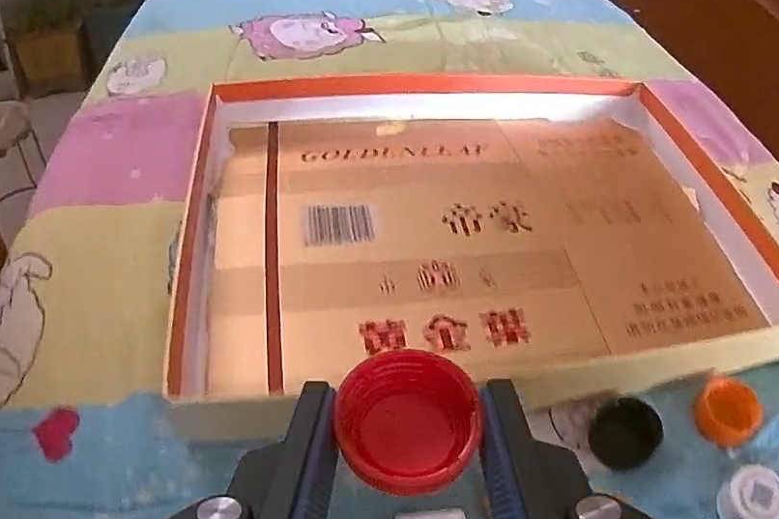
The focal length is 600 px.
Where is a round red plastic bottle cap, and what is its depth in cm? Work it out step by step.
Location: (406, 418)
Edge pixels: (407, 350), (407, 495)
Size in the image = 495 - 350 = 145 px
Real size ≈ 3.0 cm
Depth = focal length * real size / size in the image = 600 * 3.0 / 145 = 12.4 cm
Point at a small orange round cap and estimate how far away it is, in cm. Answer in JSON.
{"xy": [728, 410], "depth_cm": 23.1}
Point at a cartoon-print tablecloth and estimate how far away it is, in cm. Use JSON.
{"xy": [89, 187], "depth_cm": 31.8}
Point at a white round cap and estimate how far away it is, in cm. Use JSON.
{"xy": [754, 499], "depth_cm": 19.4}
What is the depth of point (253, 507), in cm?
8.3
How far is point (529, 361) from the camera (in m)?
0.254
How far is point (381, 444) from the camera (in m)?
0.117
